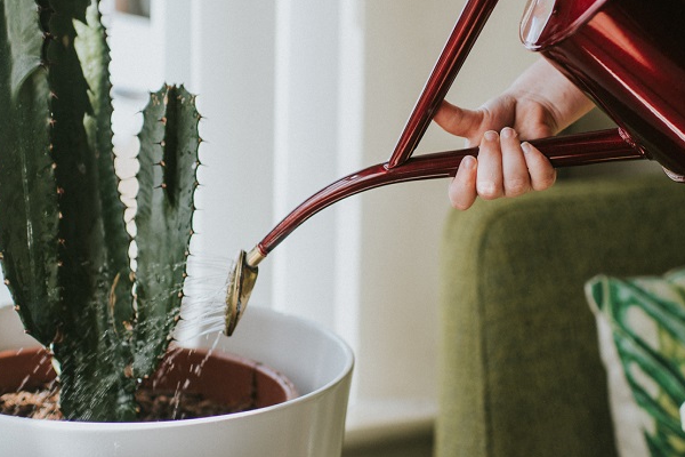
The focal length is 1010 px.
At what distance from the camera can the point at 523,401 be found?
4.00 ft

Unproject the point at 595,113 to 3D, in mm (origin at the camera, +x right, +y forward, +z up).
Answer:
(409, 1663, 188)

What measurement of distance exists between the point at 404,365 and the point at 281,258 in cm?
26

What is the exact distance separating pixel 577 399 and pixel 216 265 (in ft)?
1.56

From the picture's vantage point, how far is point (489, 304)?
3.91 ft

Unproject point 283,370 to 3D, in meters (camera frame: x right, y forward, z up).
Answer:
(-0.05, 0.77, -0.11)

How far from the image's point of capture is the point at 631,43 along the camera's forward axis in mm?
518

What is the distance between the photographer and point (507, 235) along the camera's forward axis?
1195 mm

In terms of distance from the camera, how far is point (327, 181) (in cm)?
132

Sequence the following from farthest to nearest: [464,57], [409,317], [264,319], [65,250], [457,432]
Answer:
[409,317], [457,432], [264,319], [65,250], [464,57]

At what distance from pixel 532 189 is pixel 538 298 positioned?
644mm

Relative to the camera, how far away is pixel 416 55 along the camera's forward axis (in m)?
1.38

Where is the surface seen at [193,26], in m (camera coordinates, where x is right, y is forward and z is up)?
(-0.18, 1.21, 0.25)

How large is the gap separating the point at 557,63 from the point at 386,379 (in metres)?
0.98

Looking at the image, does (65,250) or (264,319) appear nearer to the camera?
(65,250)

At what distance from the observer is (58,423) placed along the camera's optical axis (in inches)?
22.1

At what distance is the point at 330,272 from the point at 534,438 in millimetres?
338

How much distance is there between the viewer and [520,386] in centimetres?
122

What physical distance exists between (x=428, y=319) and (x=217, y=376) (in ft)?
2.46

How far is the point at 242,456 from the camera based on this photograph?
59 centimetres

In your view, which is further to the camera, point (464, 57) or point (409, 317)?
point (409, 317)

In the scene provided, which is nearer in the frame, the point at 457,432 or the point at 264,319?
the point at 264,319

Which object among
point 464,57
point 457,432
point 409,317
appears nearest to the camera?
point 464,57
